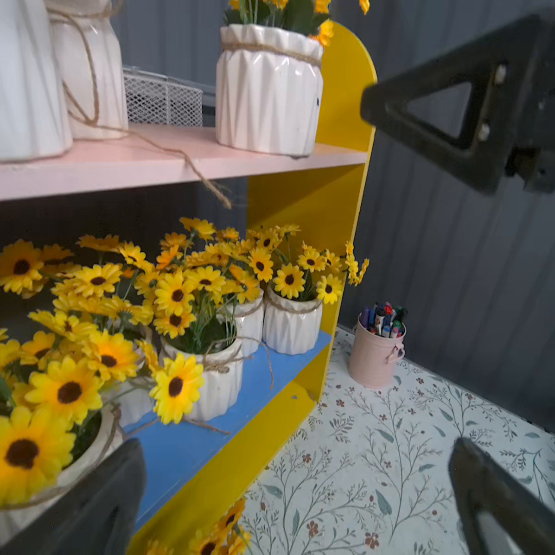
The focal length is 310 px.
The range from the camera to the floor pot near (x=269, y=86) is 234 mm.
Right now, the twine near (x=232, y=47) is 261 mm from the gripper tips.
Relative to my fingers, the floor pot near (x=269, y=86) is on my left.
